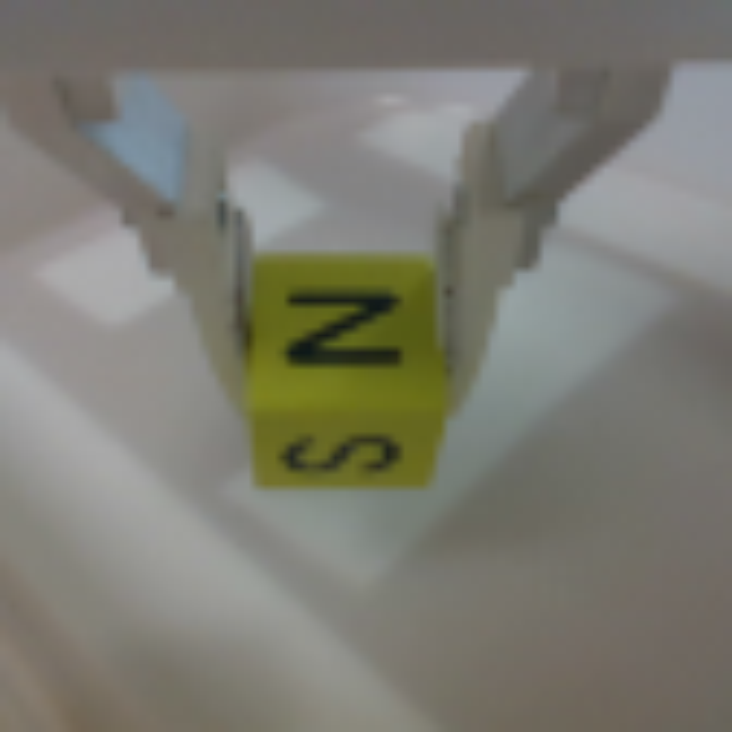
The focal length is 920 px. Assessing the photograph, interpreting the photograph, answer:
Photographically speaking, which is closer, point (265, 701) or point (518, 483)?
point (265, 701)

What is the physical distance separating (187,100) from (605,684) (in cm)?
26.8

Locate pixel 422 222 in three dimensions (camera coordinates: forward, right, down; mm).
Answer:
(318, 17, -50)

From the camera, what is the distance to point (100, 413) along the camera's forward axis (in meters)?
0.26

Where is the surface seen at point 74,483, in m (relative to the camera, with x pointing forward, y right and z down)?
(0.243, -0.079, 0.031)

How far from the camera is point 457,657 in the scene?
0.636 ft

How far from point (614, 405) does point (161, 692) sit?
0.13 meters

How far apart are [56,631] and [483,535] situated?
0.328ft

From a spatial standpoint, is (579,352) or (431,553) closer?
(431,553)

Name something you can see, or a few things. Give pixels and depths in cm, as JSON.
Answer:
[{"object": "box", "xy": [344, 387], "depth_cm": 18.2}]

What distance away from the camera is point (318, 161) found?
35.9cm

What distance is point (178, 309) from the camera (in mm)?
296

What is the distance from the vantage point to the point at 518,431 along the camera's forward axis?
238 mm

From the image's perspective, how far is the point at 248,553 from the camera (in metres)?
0.22

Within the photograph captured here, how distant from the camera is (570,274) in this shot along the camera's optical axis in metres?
0.28

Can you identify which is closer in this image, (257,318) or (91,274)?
(257,318)

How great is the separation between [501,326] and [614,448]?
2.19 inches

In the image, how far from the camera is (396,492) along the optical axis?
8.95 inches
